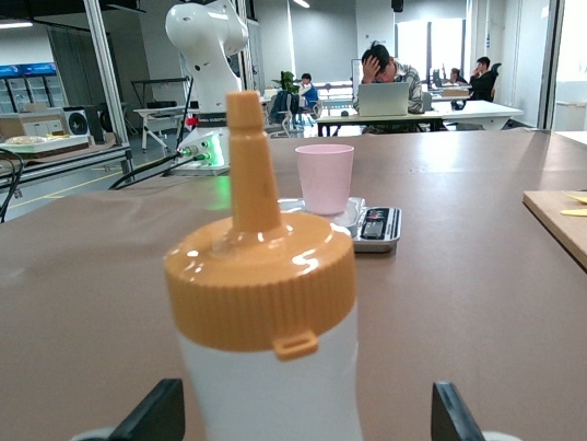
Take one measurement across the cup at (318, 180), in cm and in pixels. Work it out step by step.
True span: about 6.5 cm
Endpoints: (300, 180), (350, 180)
Span in the image = 350 - 300 = 50 px
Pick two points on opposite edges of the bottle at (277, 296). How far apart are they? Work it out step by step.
True span: about 4.5 cm
Endpoints: (172, 305), (354, 290)
Span in the image = sqrt((354 - 172)^2 + (305 - 290)^2) = 183 px
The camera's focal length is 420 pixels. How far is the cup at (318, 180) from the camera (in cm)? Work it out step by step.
Depth = focal length * true span / span in the image = 420 * 6.5 / 50 = 54.6 cm
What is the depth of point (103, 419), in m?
0.273
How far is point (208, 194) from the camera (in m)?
0.857
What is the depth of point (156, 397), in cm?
13.2
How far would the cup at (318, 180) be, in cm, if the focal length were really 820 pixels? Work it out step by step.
Depth = focal length * true span / span in the image = 820 * 6.5 / 50 = 106.6 cm
